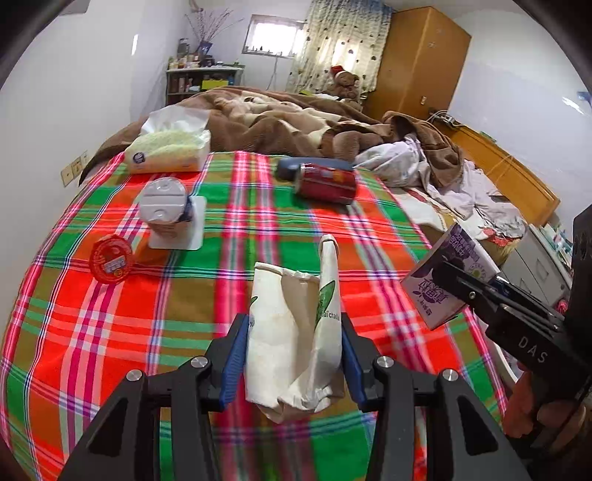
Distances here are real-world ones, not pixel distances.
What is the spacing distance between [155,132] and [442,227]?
82.8 centimetres

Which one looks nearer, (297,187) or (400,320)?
(400,320)

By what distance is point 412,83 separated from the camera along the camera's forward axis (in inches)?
52.04

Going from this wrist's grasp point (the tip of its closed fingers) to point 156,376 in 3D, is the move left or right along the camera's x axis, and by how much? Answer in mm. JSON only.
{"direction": "left", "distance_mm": 51}

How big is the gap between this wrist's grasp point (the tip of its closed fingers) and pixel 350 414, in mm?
92

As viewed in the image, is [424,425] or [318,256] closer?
[424,425]

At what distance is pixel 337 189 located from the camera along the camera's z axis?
30.4 centimetres

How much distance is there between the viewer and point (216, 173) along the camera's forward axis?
1.070 ft

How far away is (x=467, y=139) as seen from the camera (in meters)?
1.256

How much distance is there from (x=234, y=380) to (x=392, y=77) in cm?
255.1

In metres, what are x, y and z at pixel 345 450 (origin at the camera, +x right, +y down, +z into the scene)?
(0.037, 0.136, 0.118)

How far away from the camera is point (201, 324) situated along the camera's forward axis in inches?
6.51

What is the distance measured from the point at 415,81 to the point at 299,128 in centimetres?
163.1

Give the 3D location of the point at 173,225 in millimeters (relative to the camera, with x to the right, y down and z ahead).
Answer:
(-112, -32, 190)

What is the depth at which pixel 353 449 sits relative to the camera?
11.8cm

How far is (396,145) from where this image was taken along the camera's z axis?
66.1 centimetres

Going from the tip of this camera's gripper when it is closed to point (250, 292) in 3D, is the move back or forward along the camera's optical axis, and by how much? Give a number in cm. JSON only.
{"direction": "forward", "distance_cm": 6.5}

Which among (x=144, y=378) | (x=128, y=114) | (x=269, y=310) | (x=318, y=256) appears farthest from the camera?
(x=128, y=114)

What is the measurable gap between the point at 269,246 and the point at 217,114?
672 mm

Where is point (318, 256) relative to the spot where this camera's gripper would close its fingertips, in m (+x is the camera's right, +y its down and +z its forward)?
(0.027, -0.038, 0.114)

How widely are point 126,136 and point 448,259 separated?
634mm

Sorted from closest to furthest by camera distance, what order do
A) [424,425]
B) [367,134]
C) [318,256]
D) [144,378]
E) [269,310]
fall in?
1. [144,378]
2. [269,310]
3. [424,425]
4. [318,256]
5. [367,134]

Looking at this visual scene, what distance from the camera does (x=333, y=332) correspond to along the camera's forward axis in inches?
3.52

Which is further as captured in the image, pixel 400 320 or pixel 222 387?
pixel 400 320

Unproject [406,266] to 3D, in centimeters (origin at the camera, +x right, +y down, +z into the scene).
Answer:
(14.5, 0.8, 26.8)

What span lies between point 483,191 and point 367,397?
4.730ft

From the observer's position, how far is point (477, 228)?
0.741 meters
